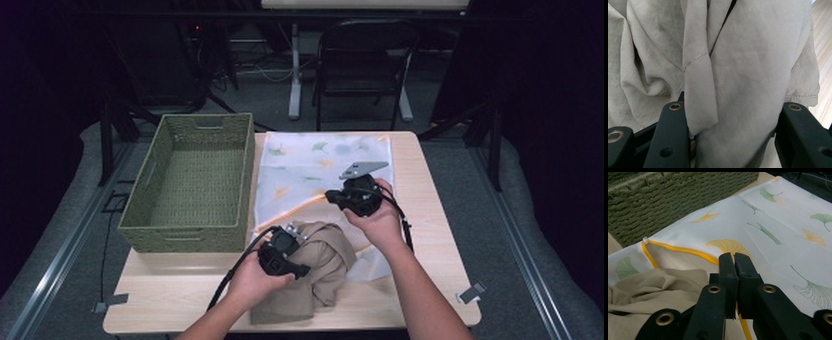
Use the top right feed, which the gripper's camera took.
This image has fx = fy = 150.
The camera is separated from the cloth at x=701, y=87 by 2.6 in.
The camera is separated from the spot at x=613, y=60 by 4.7 in.
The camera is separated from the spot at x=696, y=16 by 2.6 in.
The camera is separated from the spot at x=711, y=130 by 2.9 in.
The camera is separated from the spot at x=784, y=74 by 2.7 in.
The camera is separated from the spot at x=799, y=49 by 3.6 in.
